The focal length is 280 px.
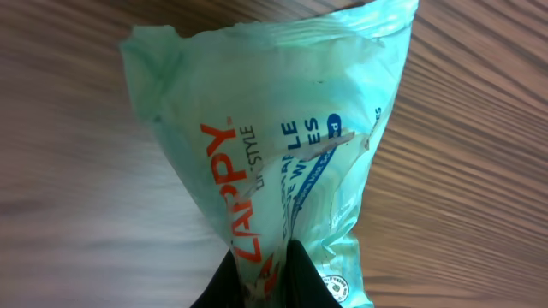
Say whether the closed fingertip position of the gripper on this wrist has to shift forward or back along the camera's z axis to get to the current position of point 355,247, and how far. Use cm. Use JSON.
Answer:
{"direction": "forward", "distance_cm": 4.5}

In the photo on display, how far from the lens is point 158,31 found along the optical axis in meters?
0.091

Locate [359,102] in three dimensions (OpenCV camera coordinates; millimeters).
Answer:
(33, -19, 104)

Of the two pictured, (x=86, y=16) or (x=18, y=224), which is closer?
(x=86, y=16)

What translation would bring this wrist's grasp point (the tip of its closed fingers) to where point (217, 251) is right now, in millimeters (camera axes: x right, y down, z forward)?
(-27, 14, 42)

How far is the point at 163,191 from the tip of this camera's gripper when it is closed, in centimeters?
5.6

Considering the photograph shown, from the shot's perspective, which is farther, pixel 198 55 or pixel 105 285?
pixel 105 285

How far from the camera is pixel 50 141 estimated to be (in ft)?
0.344

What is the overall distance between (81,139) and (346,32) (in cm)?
10.7

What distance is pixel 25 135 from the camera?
0.103 m

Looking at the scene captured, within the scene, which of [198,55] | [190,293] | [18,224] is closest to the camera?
[198,55]

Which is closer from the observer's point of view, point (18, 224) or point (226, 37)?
point (226, 37)

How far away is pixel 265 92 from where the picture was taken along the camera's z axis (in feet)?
0.300

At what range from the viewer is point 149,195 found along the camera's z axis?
0.392 feet

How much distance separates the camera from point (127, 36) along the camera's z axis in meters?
0.094

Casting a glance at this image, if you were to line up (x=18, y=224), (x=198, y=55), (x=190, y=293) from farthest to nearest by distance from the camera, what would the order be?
(x=190, y=293) > (x=18, y=224) > (x=198, y=55)

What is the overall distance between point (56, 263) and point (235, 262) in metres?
0.107

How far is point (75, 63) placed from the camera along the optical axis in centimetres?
9.5

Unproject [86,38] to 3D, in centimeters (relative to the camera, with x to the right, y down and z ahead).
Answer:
(-6.2, -3.8, 9.2)

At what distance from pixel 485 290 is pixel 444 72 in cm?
15.2

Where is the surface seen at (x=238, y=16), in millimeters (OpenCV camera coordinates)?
(-11, -47, 96)

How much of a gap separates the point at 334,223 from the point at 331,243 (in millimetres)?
12

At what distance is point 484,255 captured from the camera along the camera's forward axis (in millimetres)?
163

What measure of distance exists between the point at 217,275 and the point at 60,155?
8.5 cm

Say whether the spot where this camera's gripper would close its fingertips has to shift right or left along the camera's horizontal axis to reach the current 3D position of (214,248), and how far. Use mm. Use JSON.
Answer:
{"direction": "left", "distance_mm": 28}

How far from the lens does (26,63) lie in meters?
0.093

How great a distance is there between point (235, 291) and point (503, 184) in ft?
0.497
